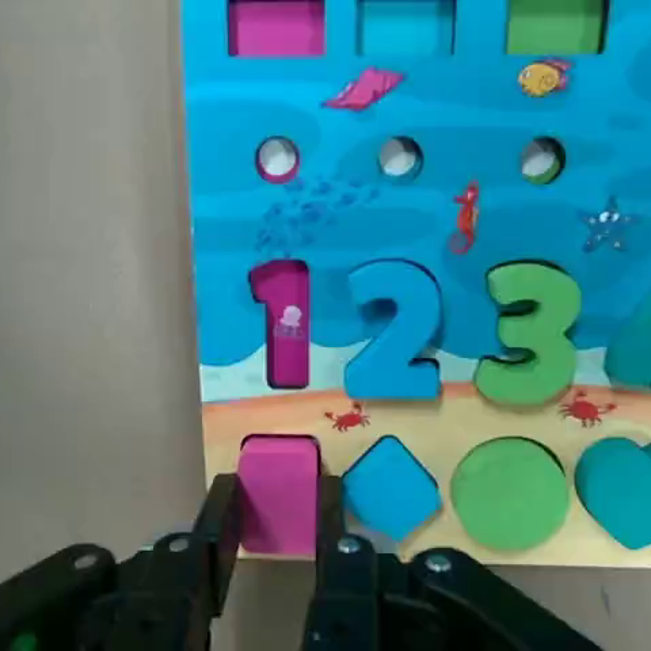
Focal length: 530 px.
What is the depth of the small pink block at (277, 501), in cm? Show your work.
True size: about 3.5 cm
Edge pixels: (276, 552), (279, 437)
Size in the image = sqrt((279 - 276)^2 + (552 - 437)^2) = 115 px
Distance from the camera = focal length * true size / size in the image = 530 * 3.5 / 115 = 16.1 cm
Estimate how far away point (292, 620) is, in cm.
18.2
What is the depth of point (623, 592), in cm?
17.1
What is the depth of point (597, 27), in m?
0.13
